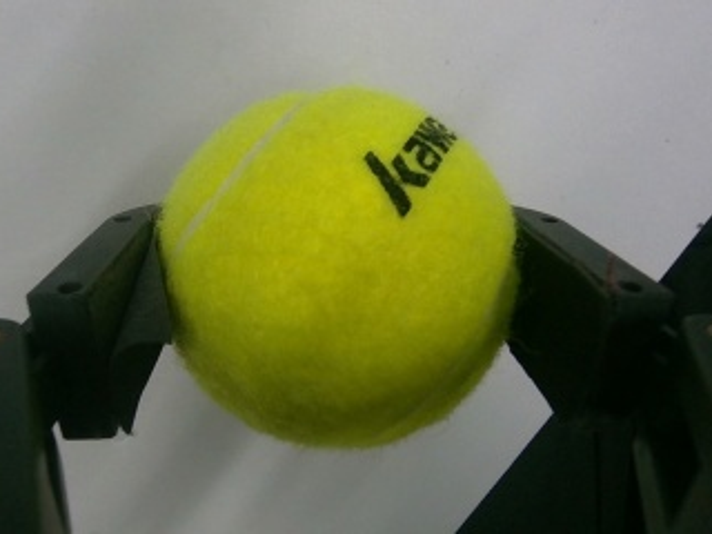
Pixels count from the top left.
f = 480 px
**Is the yellow tennis ball located at (339,268) less than 0.03 m away from where the picture was taken?**
no

**Is the surface at (63,70) less than 0.07 m away from where the picture was taken?**
no

**Is the surface at (345,406) less than 0.1 m away from where the picture was taken?**
yes

**Is the surface at (575,459) less than 0.1 m away from where the picture was taken?**
no

**Is the surface at (610,370) less than 0.034 m away from where the picture was taken?**
no

**Is the surface at (515,161) less than 0.3 m away from where the picture was taken?**
yes

